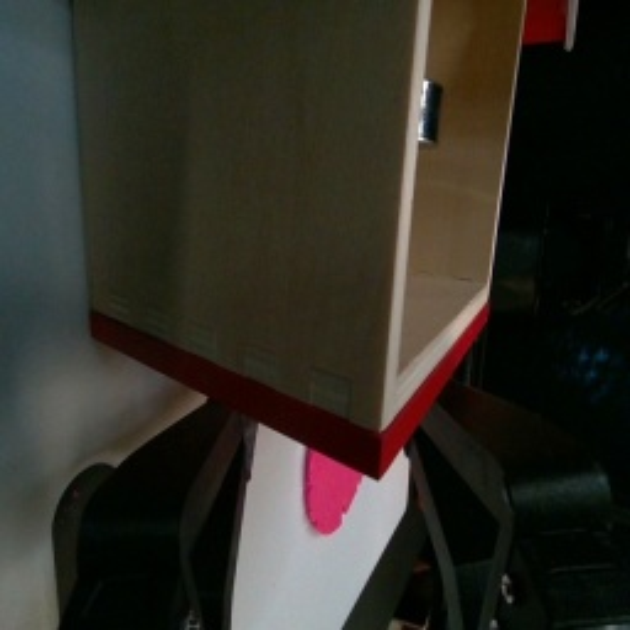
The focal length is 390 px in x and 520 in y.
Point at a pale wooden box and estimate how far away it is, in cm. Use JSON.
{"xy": [247, 173], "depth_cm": 6.7}
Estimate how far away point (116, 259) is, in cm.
8.6
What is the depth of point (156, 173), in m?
0.08
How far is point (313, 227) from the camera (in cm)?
6.2
